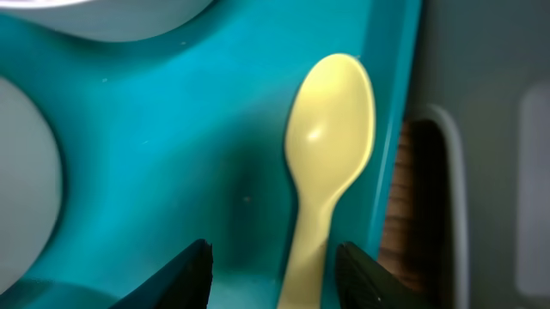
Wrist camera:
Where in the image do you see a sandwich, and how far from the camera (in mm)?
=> not in view
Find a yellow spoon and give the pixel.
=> <331, 129>
